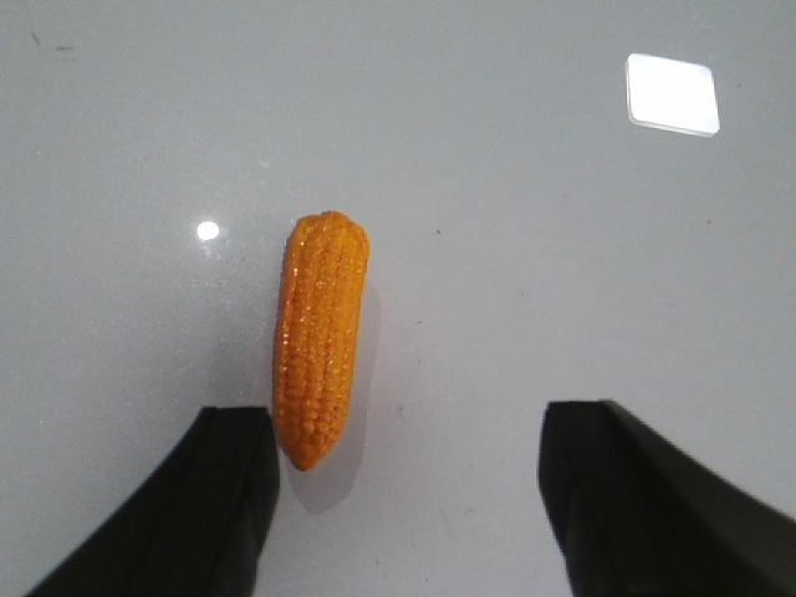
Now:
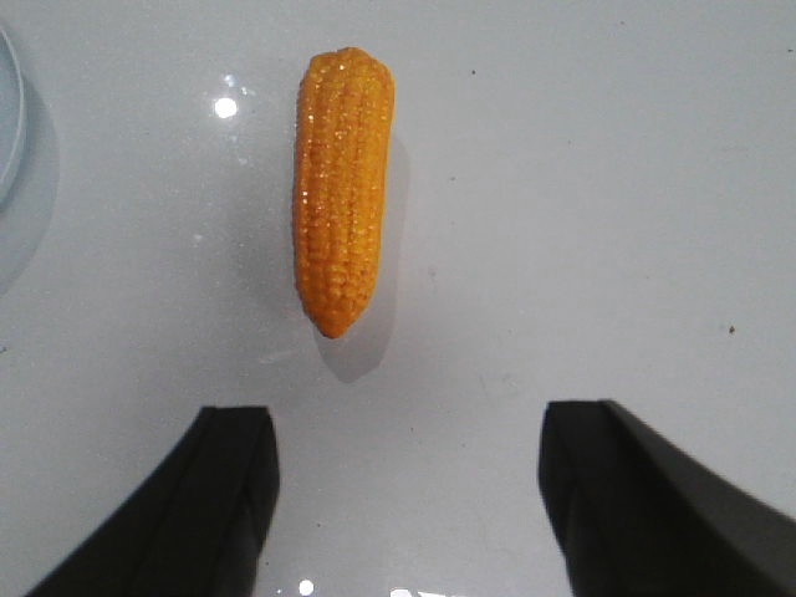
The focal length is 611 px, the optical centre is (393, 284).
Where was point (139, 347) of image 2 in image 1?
[118, 478]
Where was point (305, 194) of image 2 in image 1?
[286, 336]
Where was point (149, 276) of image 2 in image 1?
[134, 409]
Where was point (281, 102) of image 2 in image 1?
[268, 252]
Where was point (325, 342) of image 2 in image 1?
[296, 475]
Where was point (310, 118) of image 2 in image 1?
[294, 270]
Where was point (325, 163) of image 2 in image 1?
[305, 309]
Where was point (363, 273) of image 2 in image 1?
[336, 408]
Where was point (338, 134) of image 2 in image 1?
[319, 285]
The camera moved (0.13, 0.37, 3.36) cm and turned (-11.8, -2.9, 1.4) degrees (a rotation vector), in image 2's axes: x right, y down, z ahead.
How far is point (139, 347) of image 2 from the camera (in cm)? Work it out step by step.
Same point in image 1: (118, 478)
Lens distortion: small
Without the rotation = (118, 478) rotated by (11.8, 2.9, -1.4) degrees = (168, 350)
Shift in x = 168 − 139 = 29 px
Pixels from centre = 168 − 393 = -225 px
Depth = (focal length × move right − pixels from centre × move ahead) / shift = (611 × 0.13 − (-225) × 3.36) / 29 = (79.43 − (-756)) / 29 = 835.43 / 29 = 28.8 cm
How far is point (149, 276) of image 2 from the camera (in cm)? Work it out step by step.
Same point in image 1: (134, 409)
Lens distortion: small
Without the rotation = (134, 409) rotated by (11.8, 2.9, -1.4) degrees = (176, 286)
Shift in x = 176 − 149 = 27 px
Pixels from centre = 176 − 393 = -217 px
Depth = (focal length × move right − pixels from centre × move ahead) / shift = (611 × 0.13 − (-217) × 3.36) / 27 = (79.43 − (-729.12)) / 27 = 808.55 / 27 = 29.9 cm
